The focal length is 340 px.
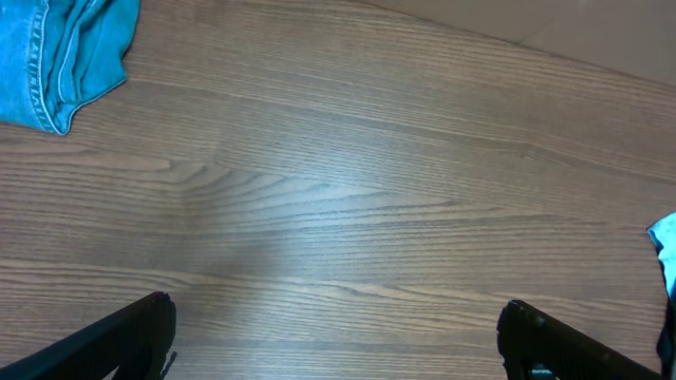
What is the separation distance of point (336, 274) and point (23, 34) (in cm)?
40.0

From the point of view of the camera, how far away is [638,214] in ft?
1.81

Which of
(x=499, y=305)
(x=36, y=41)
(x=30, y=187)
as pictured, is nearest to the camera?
(x=36, y=41)

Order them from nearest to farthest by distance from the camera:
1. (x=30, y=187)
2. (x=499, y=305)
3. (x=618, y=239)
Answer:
1. (x=30, y=187)
2. (x=499, y=305)
3. (x=618, y=239)

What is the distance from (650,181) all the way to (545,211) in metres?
0.22

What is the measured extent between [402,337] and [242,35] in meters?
0.43

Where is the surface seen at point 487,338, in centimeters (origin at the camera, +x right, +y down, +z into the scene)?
(20.2, 20.1, 46.5)

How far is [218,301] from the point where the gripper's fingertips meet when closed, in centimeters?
33.6

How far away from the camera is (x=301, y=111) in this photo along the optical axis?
432 millimetres

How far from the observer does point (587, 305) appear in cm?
51.1

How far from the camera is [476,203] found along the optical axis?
1.578ft

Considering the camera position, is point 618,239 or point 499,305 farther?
point 618,239

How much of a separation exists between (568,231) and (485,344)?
0.21m

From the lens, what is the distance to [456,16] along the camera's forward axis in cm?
46.9

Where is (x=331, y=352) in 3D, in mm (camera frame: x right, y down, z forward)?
(-10, 195, 414)

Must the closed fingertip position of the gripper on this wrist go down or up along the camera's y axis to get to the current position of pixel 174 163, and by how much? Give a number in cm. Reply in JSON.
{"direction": "up", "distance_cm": 6.6}

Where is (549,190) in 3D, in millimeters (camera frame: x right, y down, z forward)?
(317, -1, 513)

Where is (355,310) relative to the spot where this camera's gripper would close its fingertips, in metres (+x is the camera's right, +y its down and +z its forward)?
(0.021, 0.115, 0.330)

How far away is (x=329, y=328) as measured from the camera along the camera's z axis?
0.41 meters

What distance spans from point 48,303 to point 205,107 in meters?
0.26

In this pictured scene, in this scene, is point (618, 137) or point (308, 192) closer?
point (308, 192)

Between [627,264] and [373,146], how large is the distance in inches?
17.91

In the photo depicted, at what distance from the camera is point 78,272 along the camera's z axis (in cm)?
35.7

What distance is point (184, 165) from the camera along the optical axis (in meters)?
0.39

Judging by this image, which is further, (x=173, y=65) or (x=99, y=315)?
(x=173, y=65)

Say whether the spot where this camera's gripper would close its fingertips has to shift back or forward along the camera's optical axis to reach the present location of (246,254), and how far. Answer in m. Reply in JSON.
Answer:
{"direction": "forward", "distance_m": 0.305}

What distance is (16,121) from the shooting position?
1.115ft
